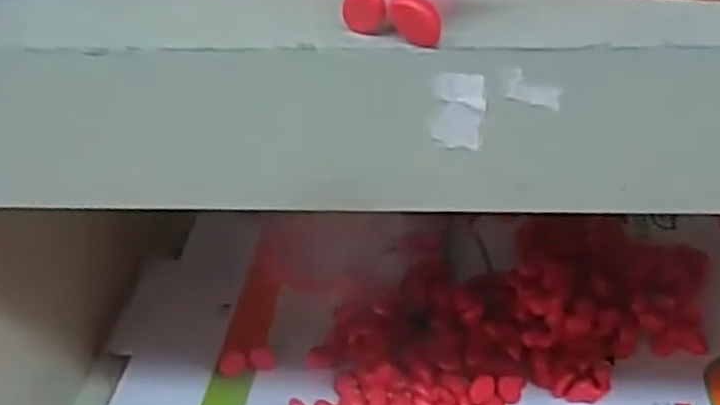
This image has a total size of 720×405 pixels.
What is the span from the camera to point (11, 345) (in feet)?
1.481

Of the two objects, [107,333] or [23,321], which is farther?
[107,333]

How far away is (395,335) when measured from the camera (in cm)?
48.0

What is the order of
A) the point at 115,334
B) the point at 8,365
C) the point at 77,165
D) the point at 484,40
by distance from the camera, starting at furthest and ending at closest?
the point at 115,334
the point at 8,365
the point at 77,165
the point at 484,40

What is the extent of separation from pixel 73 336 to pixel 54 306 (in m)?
0.024

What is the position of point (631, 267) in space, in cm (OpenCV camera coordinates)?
(17.3, 4.1, 50.6)

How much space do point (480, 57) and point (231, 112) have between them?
7.7 cm

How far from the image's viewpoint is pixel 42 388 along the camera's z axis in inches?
18.48

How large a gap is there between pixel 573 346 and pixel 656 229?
0.463 feet

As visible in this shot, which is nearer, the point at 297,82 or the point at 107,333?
the point at 297,82

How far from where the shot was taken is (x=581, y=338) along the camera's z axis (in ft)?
1.546

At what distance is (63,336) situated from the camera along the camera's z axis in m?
0.481

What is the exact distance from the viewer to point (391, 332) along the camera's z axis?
0.481 metres

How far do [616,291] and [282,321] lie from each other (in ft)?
0.679

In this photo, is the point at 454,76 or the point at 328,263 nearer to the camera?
the point at 454,76

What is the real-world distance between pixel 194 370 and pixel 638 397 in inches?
10.19

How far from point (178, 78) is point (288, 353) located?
27.9 centimetres

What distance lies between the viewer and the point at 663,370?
46.6 centimetres

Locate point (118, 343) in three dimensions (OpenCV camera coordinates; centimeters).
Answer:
(-14.7, 8.6, 50.4)

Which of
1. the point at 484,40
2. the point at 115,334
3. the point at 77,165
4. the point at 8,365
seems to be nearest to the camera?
the point at 484,40

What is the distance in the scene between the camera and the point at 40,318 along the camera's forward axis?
18.41 inches

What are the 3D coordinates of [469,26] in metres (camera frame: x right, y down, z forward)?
(0.033, -0.053, 0.239)

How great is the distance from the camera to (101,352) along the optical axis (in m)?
0.502
